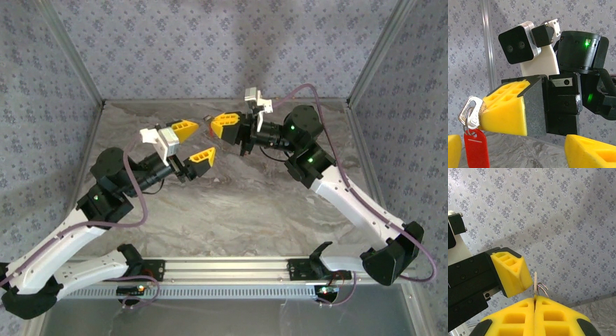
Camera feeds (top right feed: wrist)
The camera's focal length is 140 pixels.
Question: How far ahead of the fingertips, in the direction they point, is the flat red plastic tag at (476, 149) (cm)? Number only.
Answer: 1.8

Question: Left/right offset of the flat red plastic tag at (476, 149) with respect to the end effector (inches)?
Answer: 1.2 to the left

